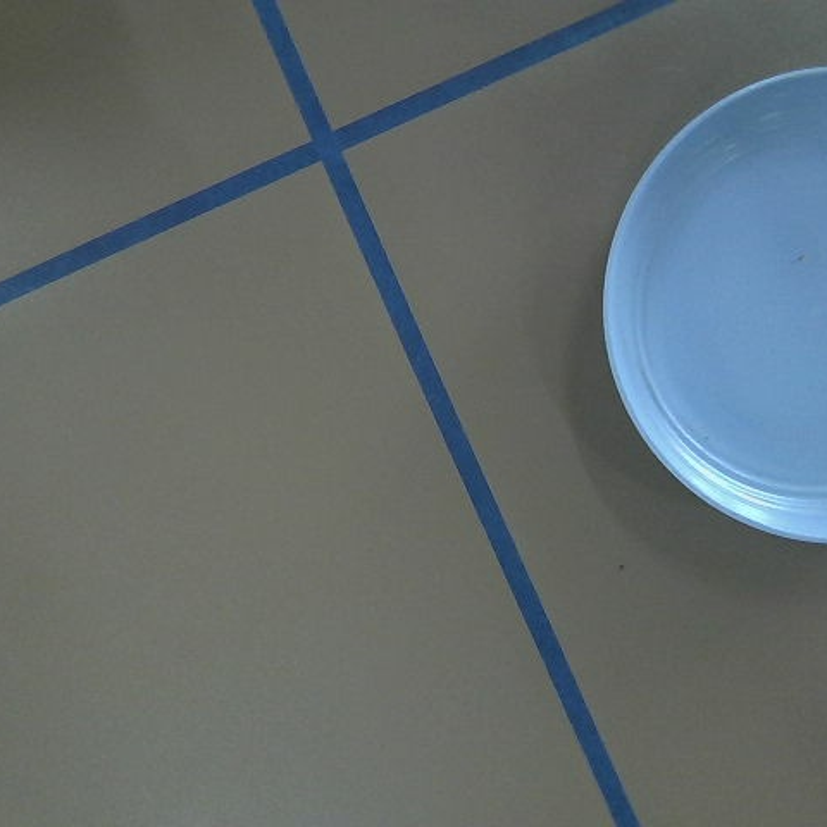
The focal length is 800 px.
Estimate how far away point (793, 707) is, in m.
0.37
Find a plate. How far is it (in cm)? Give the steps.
Pixel: (781, 279)
Edge pixels: (780, 76), (780, 534)
Span in the image = 534 - 76 = 458 px
Physical span ~ 20.0 cm
Distance from the camera = focal length * physical span / span in the image = 800 * 20.0 / 458 = 34.9 cm
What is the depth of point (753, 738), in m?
0.37
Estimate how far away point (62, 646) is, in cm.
37.4
